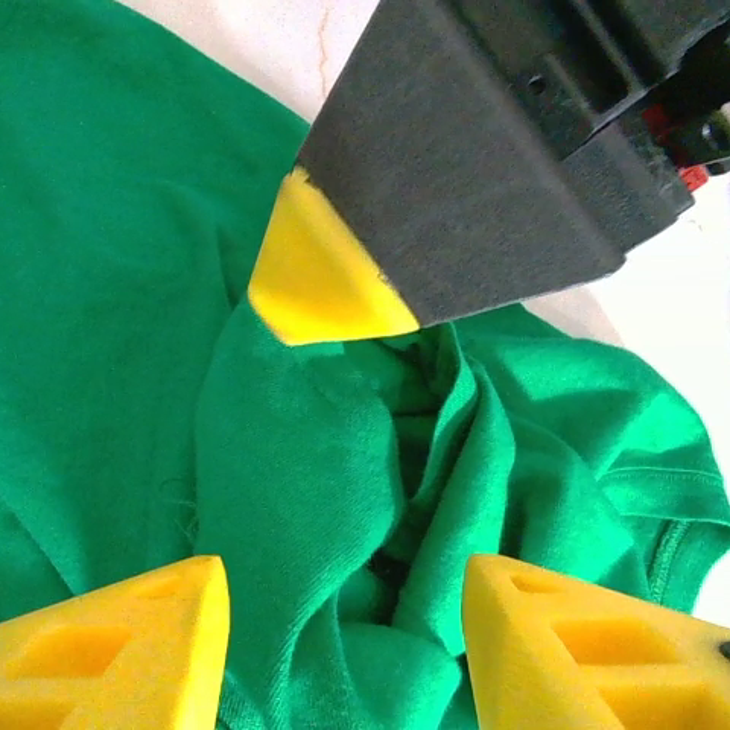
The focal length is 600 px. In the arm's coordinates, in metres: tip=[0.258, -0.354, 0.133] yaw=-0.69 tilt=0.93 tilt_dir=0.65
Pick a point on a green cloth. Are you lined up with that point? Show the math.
Green cloth: pixel (79, 414)
Where the gripper would land if lowered straight down: (280, 607)
Error right in the image ~ -0.058 m
Error up in the image ~ 0.057 m
Image right, in the arm's axes = (cos(yaw), sin(yaw)) = (cos(-0.69), sin(-0.69)) = (0.771, -0.637)
Image up, in the arm's axes = (-sin(yaw), cos(yaw)) = (0.637, 0.771)
Move = error right * image right + error up * image up = -0.058 * (0.771, -0.637) + 0.057 * (0.637, 0.771) = (-0.008, 0.081) m
Goal = tip + move = (0.258, -0.354) + (-0.008, 0.081) = (0.250, -0.273) m
Length of the move = sqrt((-0.008)**2 + 0.081**2) = 0.081 m
Lined up (within 0.02 m)? 0.081 >= 0.02, so no
